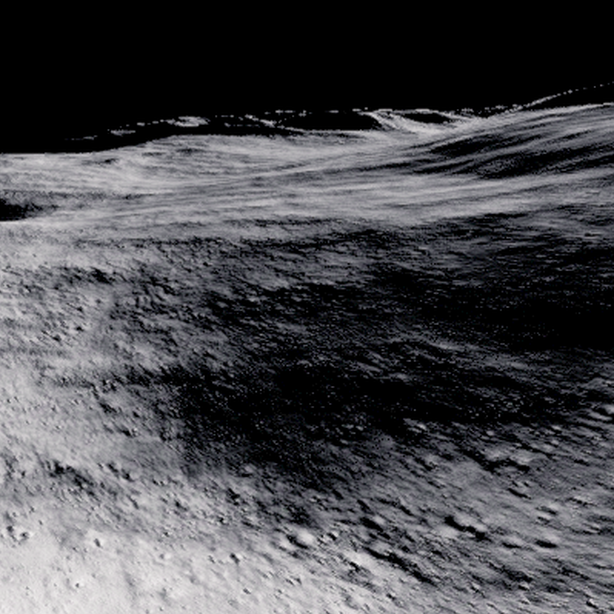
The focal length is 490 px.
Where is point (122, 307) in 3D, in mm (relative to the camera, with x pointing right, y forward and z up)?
(-23295, 58907, -80)

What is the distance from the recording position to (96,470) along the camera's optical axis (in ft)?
113

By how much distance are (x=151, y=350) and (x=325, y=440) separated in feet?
73.2

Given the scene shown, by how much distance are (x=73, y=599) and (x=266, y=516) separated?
40.5 feet

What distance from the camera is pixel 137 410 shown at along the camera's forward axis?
4128 cm

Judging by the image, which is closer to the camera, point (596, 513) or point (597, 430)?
point (596, 513)

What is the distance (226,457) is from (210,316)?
76.6 feet

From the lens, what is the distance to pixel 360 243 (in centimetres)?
7698

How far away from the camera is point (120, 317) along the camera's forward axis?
184 feet

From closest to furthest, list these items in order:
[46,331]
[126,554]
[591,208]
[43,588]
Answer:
[43,588] < [126,554] < [46,331] < [591,208]

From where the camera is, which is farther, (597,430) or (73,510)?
(597,430)

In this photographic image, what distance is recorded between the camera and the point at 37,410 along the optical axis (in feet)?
127

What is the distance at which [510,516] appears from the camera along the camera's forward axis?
2910cm

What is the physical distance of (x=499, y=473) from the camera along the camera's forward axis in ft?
107

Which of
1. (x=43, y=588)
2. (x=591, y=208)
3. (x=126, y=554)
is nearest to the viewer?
(x=43, y=588)

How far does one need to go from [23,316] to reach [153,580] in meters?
40.7

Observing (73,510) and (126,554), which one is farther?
(73,510)

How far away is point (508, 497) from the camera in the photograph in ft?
99.9

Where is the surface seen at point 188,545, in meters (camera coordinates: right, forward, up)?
(-7.19, 28.48, -14.27)

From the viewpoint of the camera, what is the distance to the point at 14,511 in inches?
1156

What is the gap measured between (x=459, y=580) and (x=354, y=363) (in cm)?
2315

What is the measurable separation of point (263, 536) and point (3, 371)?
3009 centimetres

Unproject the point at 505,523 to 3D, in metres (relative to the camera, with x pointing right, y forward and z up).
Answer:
(10.60, 28.60, -11.95)
